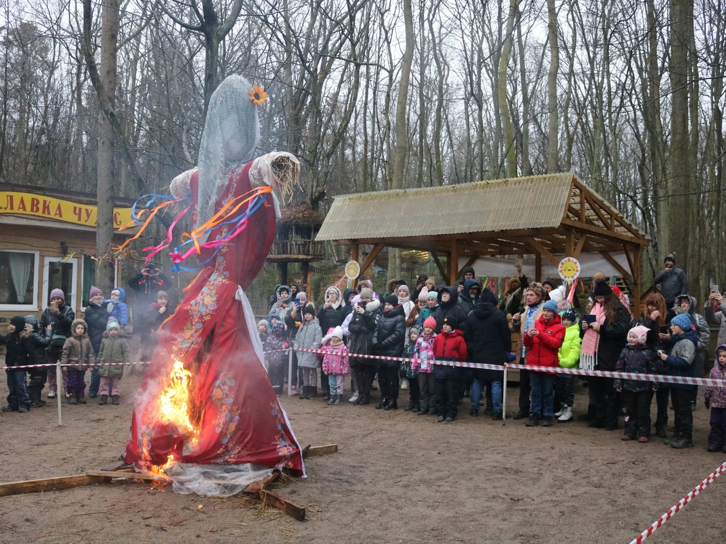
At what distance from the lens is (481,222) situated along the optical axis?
11.9 m

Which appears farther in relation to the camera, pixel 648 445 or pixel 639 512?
pixel 648 445

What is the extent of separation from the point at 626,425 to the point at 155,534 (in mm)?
5547

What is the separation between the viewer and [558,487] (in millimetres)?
5346

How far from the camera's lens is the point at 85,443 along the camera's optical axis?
6590 mm

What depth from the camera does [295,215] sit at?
16.5 metres

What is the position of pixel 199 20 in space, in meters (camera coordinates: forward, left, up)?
(7.94, 2.01, 3.09)

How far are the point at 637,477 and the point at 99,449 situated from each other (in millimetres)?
4995

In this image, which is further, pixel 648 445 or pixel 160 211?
pixel 648 445

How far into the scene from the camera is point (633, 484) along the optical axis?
18.0 ft

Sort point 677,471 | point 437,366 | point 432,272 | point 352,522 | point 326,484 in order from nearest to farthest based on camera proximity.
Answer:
1. point 352,522
2. point 326,484
3. point 677,471
4. point 437,366
5. point 432,272

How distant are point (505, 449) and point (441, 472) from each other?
4.40 feet

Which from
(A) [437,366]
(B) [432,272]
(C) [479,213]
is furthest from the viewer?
(B) [432,272]

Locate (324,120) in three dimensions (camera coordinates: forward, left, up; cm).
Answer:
(2449, 147, 573)

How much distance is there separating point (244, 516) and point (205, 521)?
25 cm

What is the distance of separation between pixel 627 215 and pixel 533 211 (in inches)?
823

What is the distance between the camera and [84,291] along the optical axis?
1718 centimetres

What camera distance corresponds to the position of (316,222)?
16.7m

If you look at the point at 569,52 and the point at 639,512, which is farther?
the point at 569,52

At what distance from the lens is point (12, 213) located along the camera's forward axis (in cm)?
1511

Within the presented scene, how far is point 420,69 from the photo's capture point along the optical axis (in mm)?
26309

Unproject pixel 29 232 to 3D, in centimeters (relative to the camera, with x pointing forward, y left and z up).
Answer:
(1602, 829, 99)

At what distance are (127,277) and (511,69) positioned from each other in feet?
60.1
